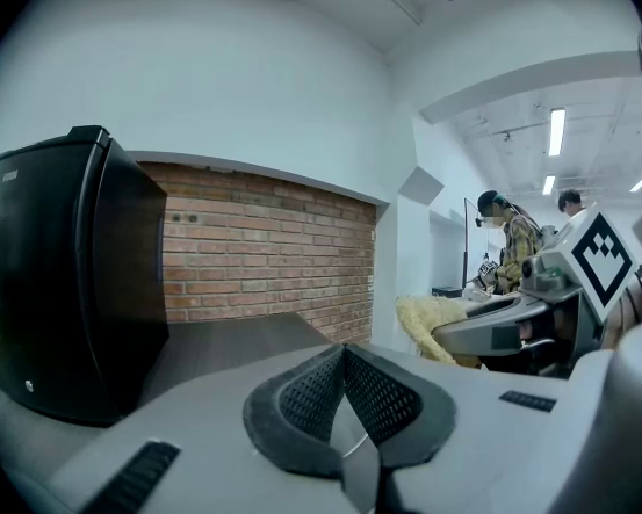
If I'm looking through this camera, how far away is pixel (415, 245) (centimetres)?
Somewhere near 112.8 centimetres.
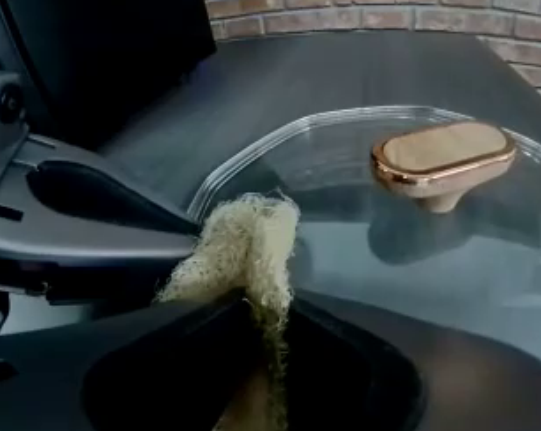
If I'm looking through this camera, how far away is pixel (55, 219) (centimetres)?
Somewhere near 8.7 centimetres.
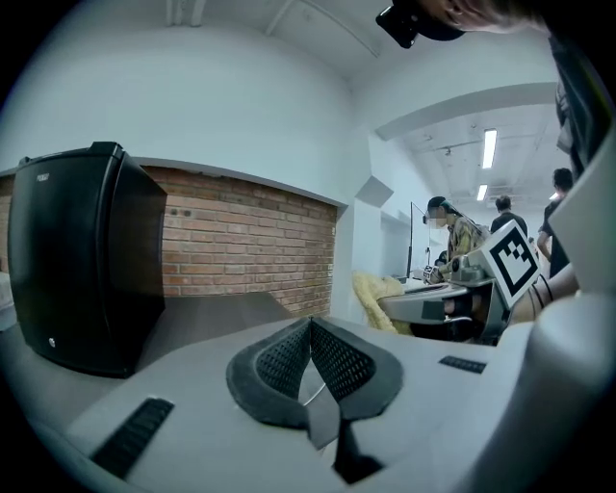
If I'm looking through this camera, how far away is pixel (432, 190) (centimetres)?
Somewhere near 324.1 centimetres.
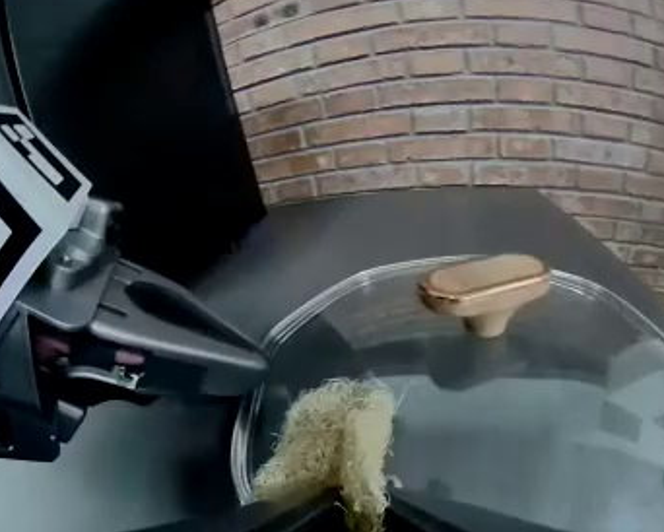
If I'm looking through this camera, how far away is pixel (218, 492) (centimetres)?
Somewhere near 12.4 centimetres.
